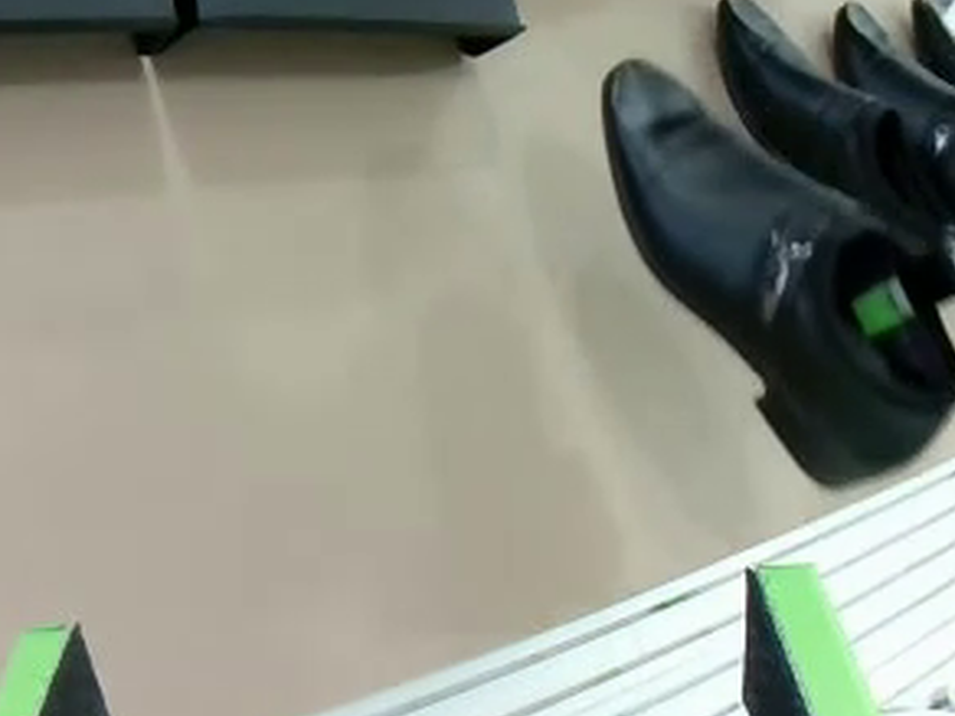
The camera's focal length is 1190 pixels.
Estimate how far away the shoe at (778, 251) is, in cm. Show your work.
True span ≈ 10.0 cm
Opposite edges: (696, 314), (847, 199)
Apparent span = √((847 - 696)² + (314 - 199)²) = 190 px
Distance from the camera = focal length · true span / apparent span = 1190 · 10.0 / 190 = 62.6 cm
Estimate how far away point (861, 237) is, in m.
0.576
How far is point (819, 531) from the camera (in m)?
0.926
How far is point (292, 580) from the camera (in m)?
0.554
